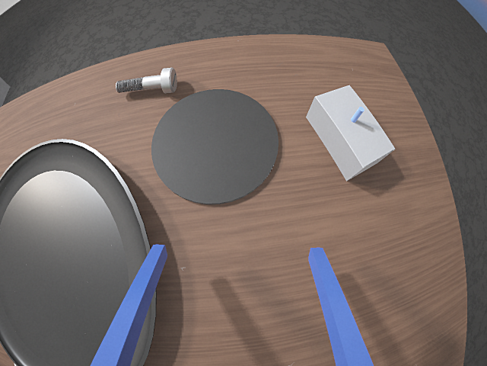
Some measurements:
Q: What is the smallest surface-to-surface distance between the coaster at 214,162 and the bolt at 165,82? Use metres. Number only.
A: 0.011
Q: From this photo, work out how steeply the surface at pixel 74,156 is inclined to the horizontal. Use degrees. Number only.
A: 22
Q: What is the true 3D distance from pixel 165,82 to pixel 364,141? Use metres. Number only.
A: 0.163
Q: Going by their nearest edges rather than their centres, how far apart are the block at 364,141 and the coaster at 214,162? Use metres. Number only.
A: 0.030
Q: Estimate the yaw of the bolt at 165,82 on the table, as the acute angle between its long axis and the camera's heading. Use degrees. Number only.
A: 88
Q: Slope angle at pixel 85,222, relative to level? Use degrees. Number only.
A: 0
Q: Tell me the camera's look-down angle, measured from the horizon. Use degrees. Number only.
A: 73
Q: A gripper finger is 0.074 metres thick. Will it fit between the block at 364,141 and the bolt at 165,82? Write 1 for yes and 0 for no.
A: 1
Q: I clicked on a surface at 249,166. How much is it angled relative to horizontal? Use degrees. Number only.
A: 0
